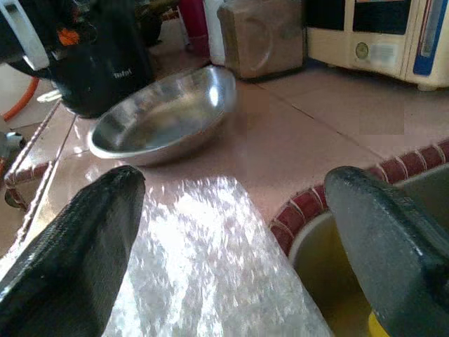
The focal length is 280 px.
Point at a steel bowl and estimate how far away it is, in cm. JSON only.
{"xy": [172, 116], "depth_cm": 35.3}
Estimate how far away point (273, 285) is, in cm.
11.3
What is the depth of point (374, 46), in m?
0.31
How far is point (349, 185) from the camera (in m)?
0.09
